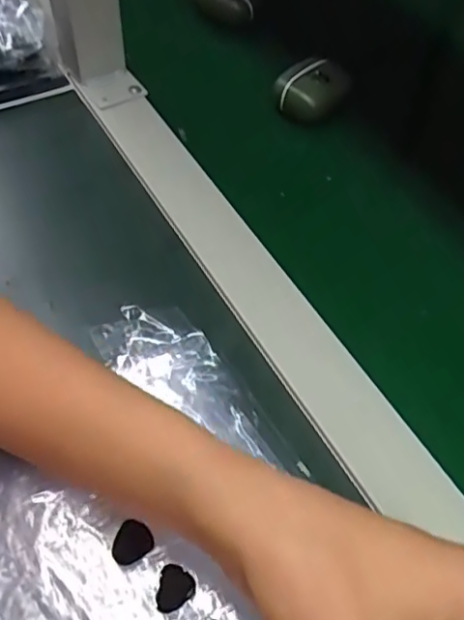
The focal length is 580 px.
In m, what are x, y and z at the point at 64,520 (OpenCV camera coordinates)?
(-0.073, 0.091, 0.260)

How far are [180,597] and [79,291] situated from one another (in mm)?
266

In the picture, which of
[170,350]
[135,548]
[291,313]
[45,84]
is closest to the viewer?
[135,548]

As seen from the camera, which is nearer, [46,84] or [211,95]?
[46,84]

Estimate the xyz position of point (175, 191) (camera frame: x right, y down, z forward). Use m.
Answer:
(-0.045, -0.094, 0.463)

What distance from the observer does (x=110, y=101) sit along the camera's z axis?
43.7 centimetres

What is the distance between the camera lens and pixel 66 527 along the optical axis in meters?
0.259

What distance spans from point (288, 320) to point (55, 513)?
13.55 inches

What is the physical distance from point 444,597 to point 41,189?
33.8 cm

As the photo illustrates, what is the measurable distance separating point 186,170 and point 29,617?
0.321 metres

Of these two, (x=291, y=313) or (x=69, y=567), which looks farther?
(x=291, y=313)

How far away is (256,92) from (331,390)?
30.8 centimetres

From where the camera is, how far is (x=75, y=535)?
0.257m

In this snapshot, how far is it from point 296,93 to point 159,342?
0.231m

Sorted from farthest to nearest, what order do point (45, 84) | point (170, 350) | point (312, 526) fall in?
point (45, 84) → point (170, 350) → point (312, 526)

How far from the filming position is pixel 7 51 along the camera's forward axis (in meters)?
0.421

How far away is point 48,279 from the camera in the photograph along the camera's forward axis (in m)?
0.446

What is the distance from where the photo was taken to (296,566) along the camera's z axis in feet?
0.537

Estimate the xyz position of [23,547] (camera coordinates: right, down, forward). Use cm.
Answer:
(-8.9, 10.2, 25.9)

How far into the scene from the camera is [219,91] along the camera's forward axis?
52.2 centimetres

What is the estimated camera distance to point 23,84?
425mm

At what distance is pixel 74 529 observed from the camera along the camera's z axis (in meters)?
0.258

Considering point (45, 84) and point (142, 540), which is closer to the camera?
point (142, 540)
